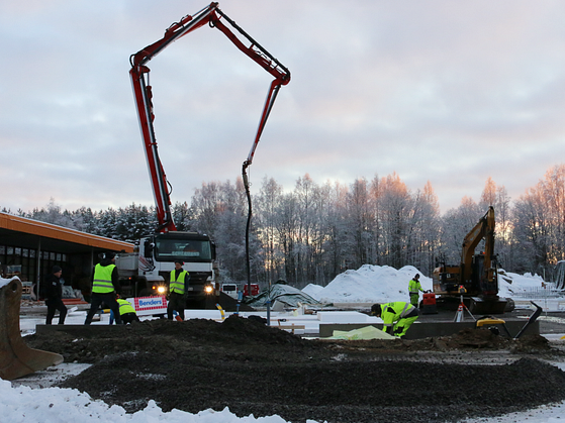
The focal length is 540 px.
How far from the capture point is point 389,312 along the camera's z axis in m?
12.2

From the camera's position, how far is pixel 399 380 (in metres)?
6.12

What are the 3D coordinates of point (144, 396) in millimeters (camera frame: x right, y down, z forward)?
(-1456, 1952, 5788)

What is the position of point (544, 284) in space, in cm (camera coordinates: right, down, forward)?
(2055, 572, 4129)

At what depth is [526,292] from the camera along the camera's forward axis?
38083 millimetres

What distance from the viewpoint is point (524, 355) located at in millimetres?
9241

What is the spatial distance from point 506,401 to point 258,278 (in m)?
56.7

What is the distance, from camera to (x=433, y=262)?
6548cm

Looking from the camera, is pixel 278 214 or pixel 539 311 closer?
pixel 539 311

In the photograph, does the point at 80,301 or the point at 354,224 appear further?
the point at 354,224

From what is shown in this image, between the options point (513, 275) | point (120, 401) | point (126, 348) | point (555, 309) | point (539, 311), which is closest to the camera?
point (120, 401)

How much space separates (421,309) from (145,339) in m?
16.2

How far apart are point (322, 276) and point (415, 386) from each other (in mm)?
58490

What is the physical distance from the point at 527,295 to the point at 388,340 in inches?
1184

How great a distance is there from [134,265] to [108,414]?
59.5 feet

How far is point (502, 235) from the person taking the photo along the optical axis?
6847cm

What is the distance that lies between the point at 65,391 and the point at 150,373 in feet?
5.95

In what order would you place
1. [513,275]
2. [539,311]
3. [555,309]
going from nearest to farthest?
[539,311] → [555,309] → [513,275]

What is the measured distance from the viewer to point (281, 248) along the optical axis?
212 feet

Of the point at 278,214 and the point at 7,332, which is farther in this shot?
the point at 278,214

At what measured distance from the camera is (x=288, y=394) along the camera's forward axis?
5888 mm

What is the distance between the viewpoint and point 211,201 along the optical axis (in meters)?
71.1

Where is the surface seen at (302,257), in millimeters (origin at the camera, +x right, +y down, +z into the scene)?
(2444, 5577, 64653)
